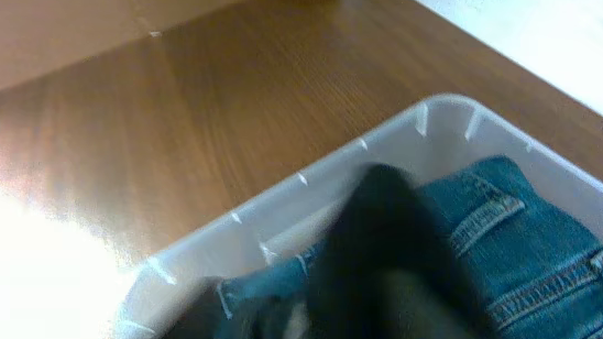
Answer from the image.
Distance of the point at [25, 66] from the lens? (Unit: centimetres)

60.9 cm.

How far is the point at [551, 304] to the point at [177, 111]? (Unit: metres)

My estimate is 0.470 m.

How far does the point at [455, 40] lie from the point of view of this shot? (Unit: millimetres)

Maybe 531 mm.

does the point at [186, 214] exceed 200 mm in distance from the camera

Yes.

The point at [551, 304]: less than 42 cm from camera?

Yes.

